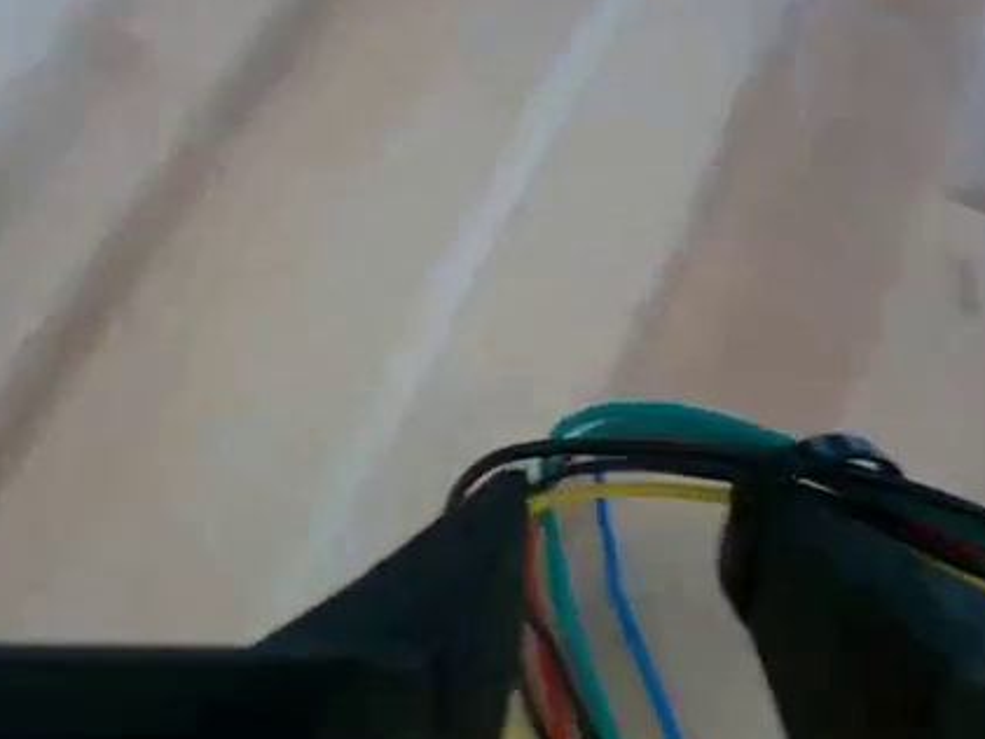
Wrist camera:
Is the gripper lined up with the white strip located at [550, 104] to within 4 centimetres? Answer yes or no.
no
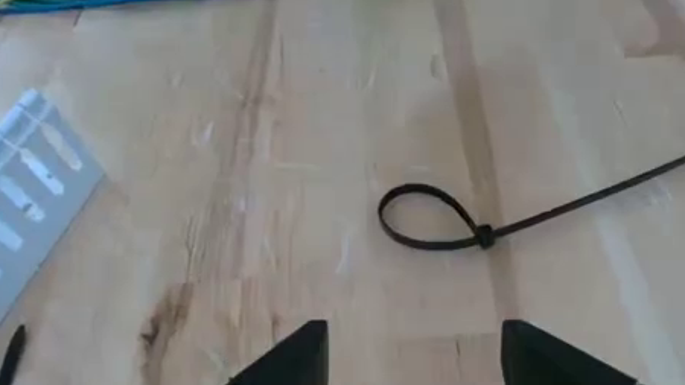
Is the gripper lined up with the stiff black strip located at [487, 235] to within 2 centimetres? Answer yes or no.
no
